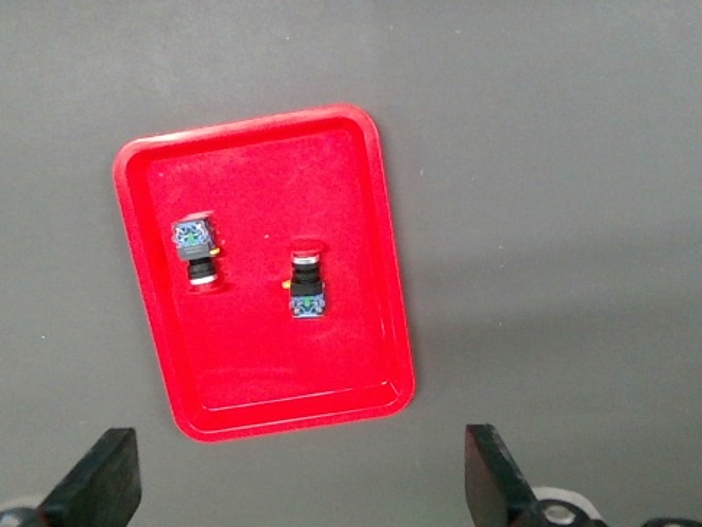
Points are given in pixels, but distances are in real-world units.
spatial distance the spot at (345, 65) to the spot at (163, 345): 34.9 cm
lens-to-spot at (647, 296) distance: 61.7 cm
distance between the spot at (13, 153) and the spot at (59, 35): 13.0 cm
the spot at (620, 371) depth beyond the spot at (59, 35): 9.8 cm
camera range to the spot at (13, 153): 56.5 cm
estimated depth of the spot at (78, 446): 64.5 cm
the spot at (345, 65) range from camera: 55.3 cm
